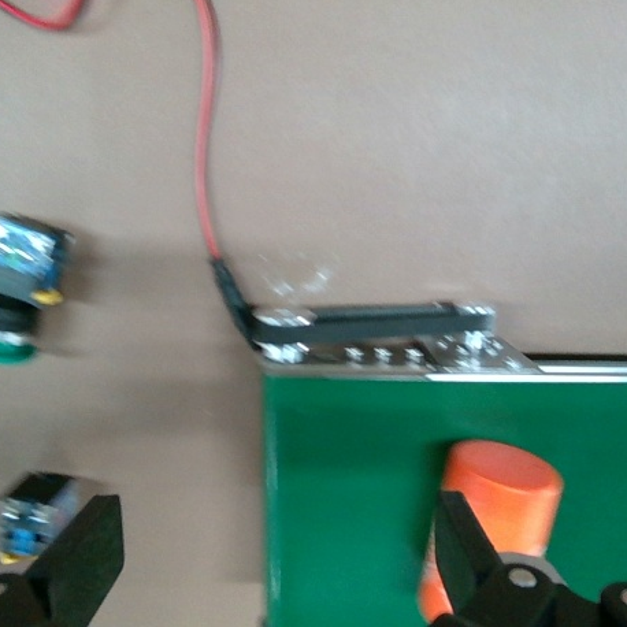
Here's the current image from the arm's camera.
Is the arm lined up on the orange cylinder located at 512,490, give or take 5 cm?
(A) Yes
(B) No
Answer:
(B)
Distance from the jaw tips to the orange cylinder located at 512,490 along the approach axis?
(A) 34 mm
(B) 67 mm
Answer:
(B)
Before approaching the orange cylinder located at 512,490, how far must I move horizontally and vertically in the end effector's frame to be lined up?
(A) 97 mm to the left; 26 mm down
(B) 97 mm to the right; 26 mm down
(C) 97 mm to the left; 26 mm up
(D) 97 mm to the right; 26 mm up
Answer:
(B)
